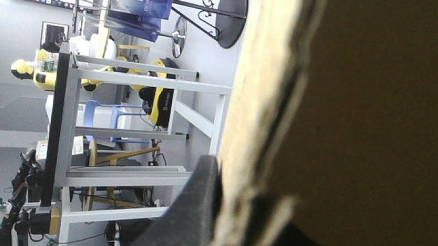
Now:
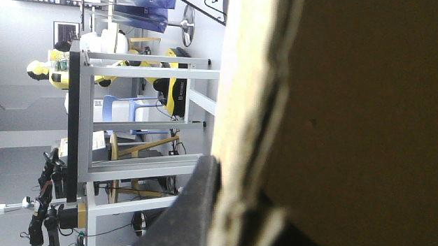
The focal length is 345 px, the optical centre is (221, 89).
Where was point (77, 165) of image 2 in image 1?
[55, 169]
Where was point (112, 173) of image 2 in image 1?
[90, 179]
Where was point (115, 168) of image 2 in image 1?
[93, 175]
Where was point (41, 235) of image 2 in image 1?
[10, 239]
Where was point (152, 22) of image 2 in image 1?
[144, 30]
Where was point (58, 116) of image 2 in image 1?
[36, 117]
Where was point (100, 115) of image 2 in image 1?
[81, 120]
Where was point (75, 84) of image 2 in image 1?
[61, 85]
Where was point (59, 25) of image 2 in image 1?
[48, 26]
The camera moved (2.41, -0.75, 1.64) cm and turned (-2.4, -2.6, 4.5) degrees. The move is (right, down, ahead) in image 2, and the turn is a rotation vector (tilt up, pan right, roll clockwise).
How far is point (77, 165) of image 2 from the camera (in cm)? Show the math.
In image 1: (55, 169)
Lens distortion: small
Without the rotation = (55, 169) rotated by (2.4, 2.6, -4.5) degrees = (81, 164)
Parallax in x = 81 − 77 = 4 px, too small to triangulate
Depth by eye ≈ 257.9 cm
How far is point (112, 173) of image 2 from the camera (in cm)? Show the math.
In image 1: (90, 179)
Lens distortion: small
Without the rotation = (90, 179) rotated by (2.4, 2.6, -4.5) degrees = (116, 172)
Parallax in x = 116 − 112 = 4 px, too small to triangulate
Depth by eye ≈ 298.3 cm
